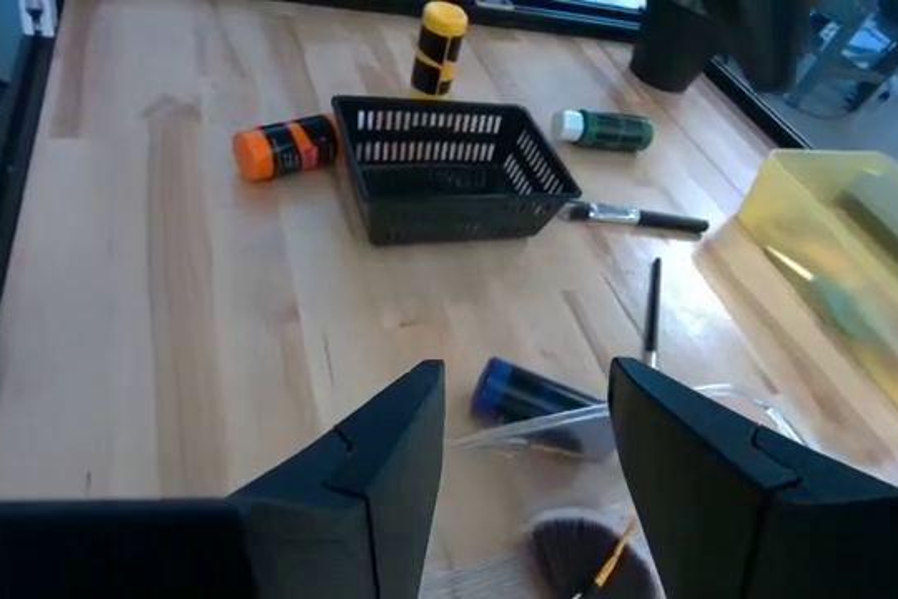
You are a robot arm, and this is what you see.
Query: After mirroring the image top-to-bottom, on which side of the gripper, right or left, would the white cap seen at 566,125 sit?
Result: Right
Query: Suppose the white cap seen at 566,125 was the goal and the gripper had been traveling to the right as the camera sees it. Has it stopped short or overshot?
Result: Stopped short
